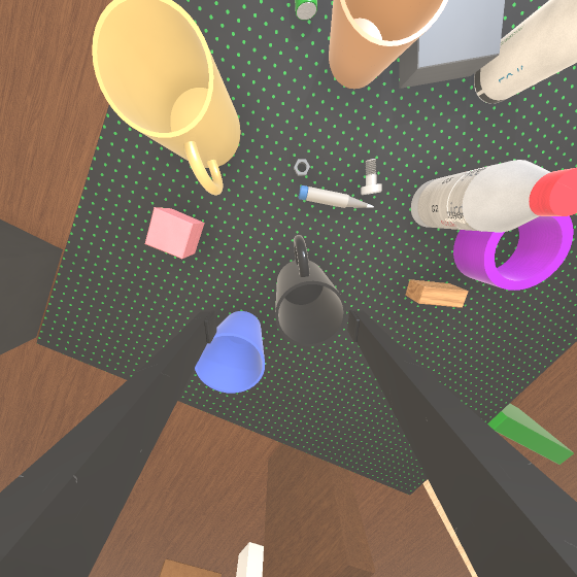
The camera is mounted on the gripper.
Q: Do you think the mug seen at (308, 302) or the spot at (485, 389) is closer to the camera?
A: mug seen at (308, 302)
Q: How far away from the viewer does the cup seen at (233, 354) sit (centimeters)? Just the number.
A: 30.9
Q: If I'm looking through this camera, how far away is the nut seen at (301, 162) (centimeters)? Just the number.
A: 25.9
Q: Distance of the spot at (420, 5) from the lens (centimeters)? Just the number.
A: 18.2
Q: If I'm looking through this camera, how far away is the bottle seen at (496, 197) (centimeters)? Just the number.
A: 17.8
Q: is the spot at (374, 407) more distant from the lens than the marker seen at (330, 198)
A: yes
